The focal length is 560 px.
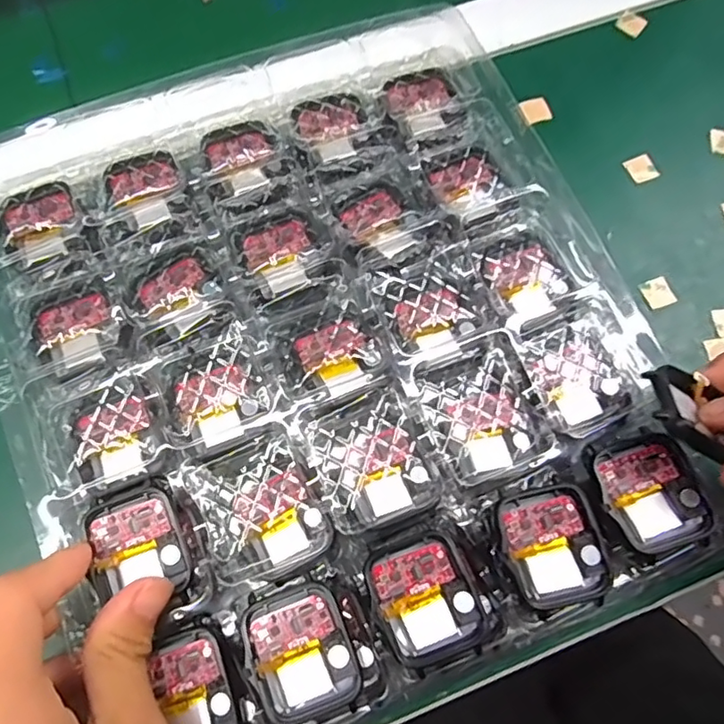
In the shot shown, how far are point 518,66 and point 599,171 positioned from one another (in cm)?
7.9

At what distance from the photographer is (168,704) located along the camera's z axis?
190mm

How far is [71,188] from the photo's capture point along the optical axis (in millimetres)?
253

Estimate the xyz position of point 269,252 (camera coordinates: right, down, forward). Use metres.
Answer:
(-0.045, -0.051, 0.262)

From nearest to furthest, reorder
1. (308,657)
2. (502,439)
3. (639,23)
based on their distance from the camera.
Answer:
(308,657), (502,439), (639,23)

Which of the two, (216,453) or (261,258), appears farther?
(261,258)

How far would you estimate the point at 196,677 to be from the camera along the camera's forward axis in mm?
193

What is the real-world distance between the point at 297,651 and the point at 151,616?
0.055 meters

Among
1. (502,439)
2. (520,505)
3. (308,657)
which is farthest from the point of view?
(502,439)

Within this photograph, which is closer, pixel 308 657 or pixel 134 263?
pixel 308 657

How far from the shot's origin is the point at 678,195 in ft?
1.074

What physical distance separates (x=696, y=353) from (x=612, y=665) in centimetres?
22.1

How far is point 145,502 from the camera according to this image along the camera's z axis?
0.690 feet

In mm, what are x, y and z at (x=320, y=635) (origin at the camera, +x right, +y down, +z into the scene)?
(-16, 101, 200)

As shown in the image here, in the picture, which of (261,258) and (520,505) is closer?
(520,505)

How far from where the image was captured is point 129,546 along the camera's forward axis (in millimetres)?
206

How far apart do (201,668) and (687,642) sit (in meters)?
0.366

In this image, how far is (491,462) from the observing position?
241mm

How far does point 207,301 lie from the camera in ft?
0.781

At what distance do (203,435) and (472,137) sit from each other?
19.5 cm

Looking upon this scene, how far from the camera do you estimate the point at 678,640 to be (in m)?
0.401

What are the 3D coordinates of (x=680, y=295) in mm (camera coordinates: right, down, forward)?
(163, -34, 305)

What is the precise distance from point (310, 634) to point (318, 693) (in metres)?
0.019
